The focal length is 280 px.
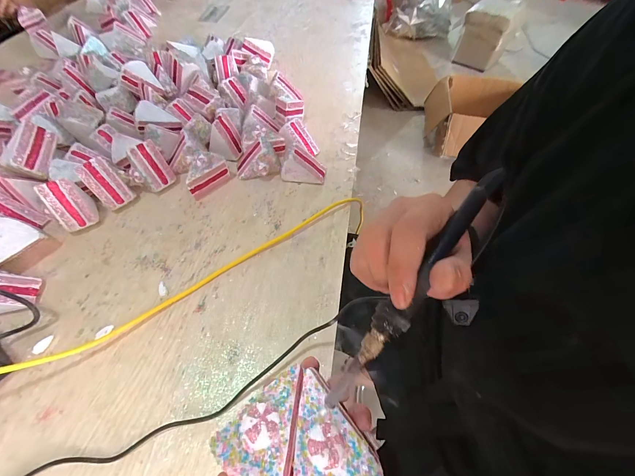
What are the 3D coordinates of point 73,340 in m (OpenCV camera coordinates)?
(-0.348, 0.146, 0.396)

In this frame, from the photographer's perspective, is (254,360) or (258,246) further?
(258,246)

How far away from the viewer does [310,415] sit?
0.708ft

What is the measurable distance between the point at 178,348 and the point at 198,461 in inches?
5.45

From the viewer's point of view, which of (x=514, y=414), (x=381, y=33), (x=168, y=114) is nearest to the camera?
(x=514, y=414)

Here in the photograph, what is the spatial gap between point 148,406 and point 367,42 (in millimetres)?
1165

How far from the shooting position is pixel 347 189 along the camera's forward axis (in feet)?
1.917

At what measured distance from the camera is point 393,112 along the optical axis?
6.222 ft

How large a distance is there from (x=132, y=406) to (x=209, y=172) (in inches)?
15.30

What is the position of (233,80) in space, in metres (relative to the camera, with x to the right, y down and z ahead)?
(-0.208, -0.389, 0.687)

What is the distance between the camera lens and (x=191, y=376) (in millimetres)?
374

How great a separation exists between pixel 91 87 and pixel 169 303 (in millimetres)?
621

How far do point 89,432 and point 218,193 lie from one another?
404 millimetres

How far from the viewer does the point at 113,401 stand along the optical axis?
36.1 cm

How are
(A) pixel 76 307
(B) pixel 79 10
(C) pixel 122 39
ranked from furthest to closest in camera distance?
(B) pixel 79 10
(C) pixel 122 39
(A) pixel 76 307

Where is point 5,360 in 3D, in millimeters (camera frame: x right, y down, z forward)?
(-418, 164, 372)

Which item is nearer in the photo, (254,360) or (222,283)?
(254,360)

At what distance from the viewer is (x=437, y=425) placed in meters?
0.318

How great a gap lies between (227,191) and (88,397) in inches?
15.19

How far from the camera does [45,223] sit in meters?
0.501

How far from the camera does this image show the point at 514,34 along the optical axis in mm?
2078

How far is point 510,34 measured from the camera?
204.2 centimetres
